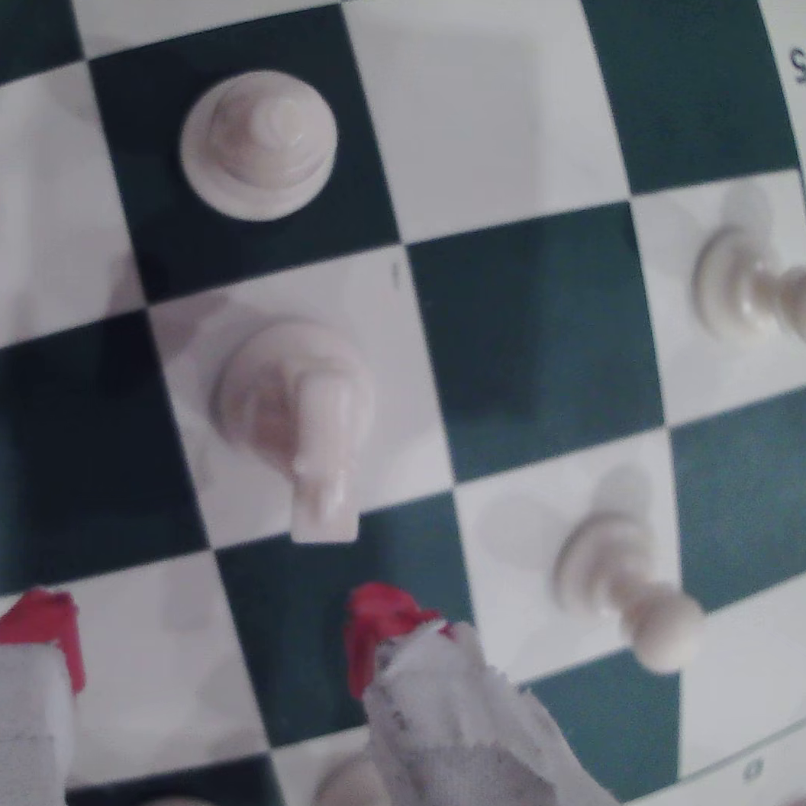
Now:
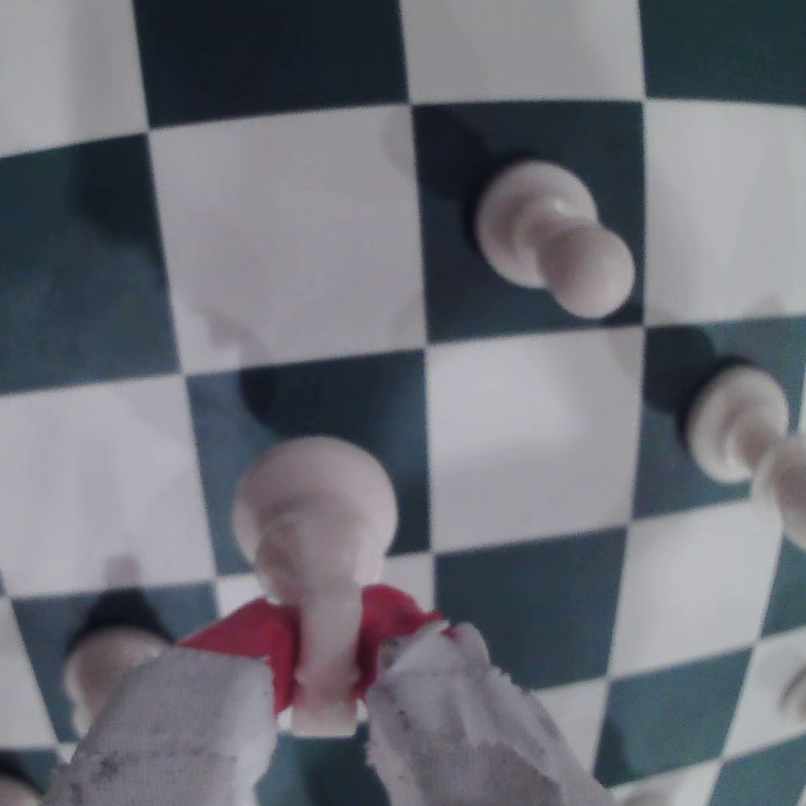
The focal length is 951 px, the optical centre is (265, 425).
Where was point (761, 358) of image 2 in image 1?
[270, 64]
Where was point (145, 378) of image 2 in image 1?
out of view
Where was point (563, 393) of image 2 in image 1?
[2, 154]
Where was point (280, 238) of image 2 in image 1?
out of view
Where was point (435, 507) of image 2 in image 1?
out of view
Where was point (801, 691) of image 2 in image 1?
[577, 570]
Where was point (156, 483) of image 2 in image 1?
out of view
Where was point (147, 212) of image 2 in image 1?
out of view
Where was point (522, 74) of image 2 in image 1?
out of view
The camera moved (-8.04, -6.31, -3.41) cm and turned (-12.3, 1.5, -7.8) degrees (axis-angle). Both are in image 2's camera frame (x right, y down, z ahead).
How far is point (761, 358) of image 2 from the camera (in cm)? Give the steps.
Match in image 1: (270, 64)
Lens distortion: too large to triangulate
Estimated depth ≈ 14.4 cm
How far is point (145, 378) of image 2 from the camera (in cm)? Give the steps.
Match in image 1: out of view, so can't triangulate
Estimated depth ≈ 14.1 cm
